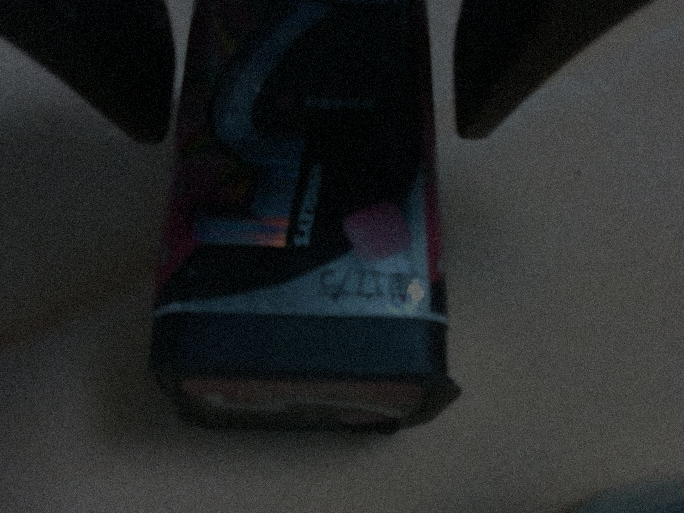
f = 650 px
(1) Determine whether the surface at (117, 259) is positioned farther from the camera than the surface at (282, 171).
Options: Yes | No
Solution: Yes
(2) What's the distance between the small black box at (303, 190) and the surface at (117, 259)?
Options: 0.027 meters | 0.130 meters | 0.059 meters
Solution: 0.059 meters
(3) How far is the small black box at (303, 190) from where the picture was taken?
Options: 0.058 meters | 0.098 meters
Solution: 0.098 meters
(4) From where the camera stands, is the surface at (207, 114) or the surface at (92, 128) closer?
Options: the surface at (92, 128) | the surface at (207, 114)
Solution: the surface at (207, 114)
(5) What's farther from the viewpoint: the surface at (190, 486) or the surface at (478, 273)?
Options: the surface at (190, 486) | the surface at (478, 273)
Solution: the surface at (478, 273)
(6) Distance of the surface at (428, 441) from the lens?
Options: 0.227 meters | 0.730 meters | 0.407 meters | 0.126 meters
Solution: 0.126 meters
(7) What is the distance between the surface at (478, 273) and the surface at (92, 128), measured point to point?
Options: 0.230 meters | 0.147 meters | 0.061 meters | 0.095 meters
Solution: 0.095 meters
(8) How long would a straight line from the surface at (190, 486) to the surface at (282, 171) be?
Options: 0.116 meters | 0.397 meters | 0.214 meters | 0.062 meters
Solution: 0.062 meters
